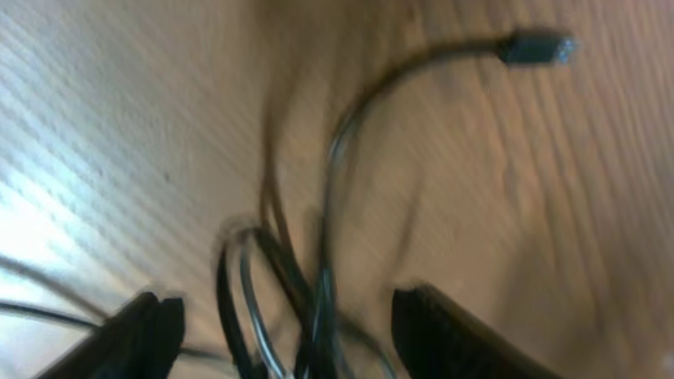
how far forward must the claw go to be level with the small black plug
Roughly is fine.

I'd say 6 in.

how much to nudge the hand left or right for the small black plug
Roughly is fine.

Around 5 in to the right.

